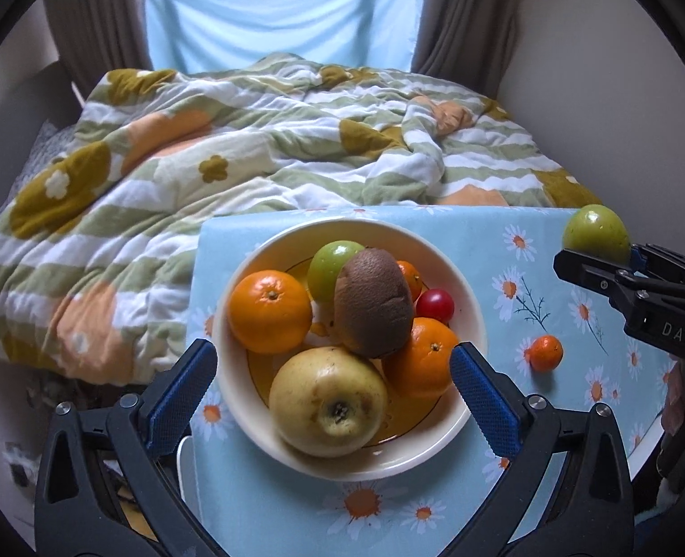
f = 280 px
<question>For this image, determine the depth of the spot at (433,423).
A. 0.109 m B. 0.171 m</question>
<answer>B. 0.171 m</answer>
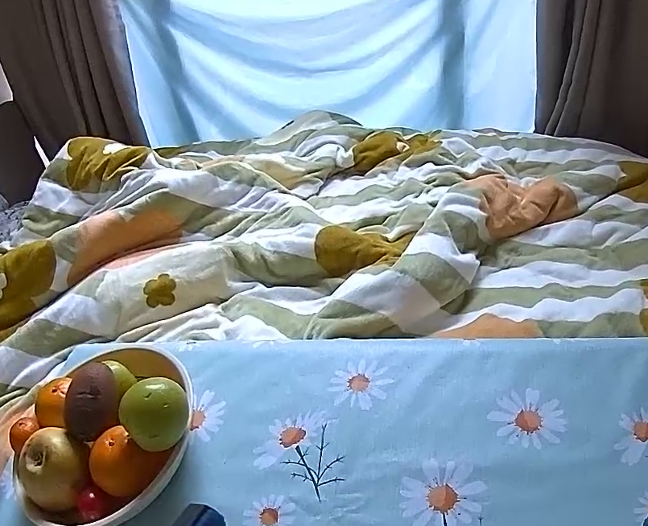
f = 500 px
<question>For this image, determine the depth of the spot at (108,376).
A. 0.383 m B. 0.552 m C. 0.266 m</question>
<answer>A. 0.383 m</answer>
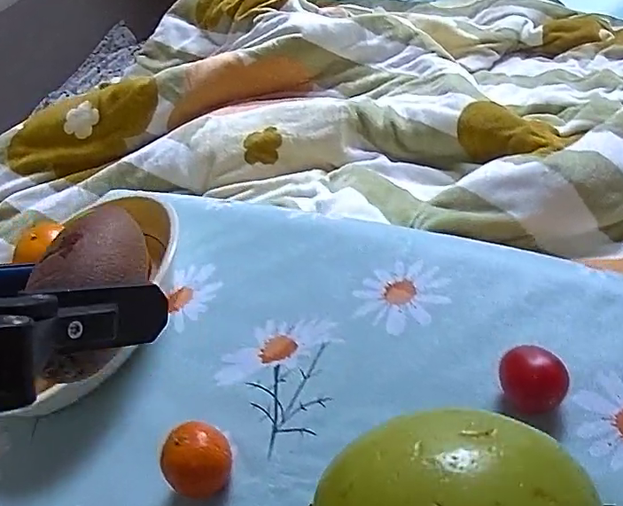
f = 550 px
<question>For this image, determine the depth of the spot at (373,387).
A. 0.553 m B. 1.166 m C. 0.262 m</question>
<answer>C. 0.262 m</answer>
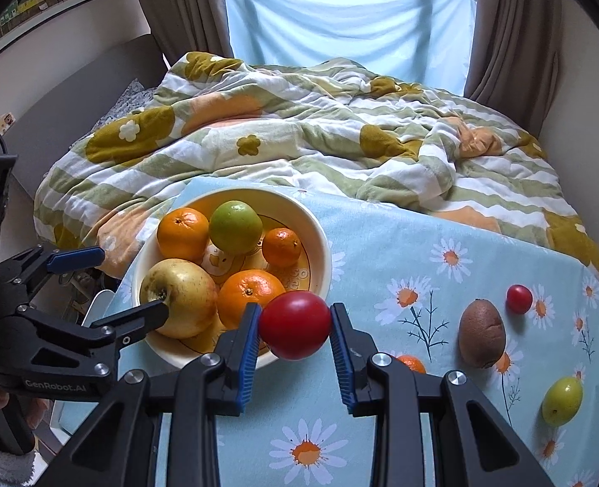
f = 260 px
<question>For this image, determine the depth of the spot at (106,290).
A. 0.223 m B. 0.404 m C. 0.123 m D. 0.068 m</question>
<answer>A. 0.223 m</answer>
